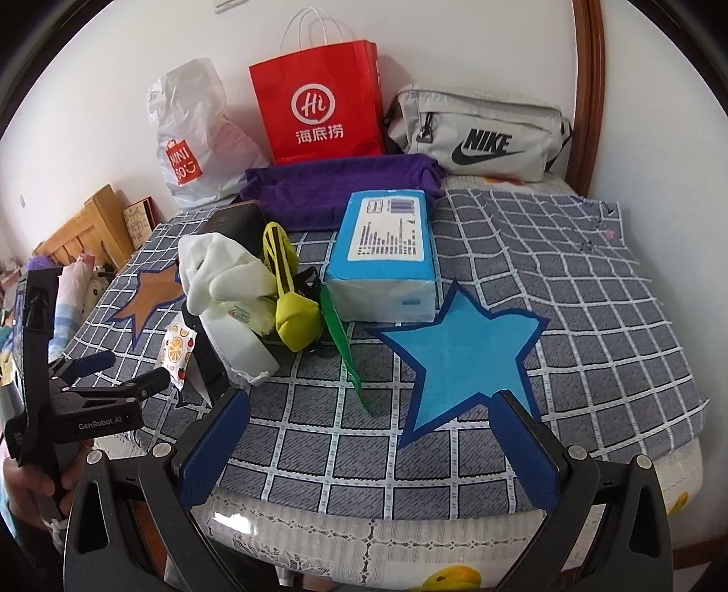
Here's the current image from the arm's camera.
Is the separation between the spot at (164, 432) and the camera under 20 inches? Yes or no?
Yes.
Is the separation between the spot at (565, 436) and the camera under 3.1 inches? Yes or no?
No.
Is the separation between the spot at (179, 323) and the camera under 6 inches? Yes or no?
No.
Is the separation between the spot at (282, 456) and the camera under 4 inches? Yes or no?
No.
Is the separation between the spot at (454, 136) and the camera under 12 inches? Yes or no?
No.
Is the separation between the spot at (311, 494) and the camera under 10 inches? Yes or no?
Yes.
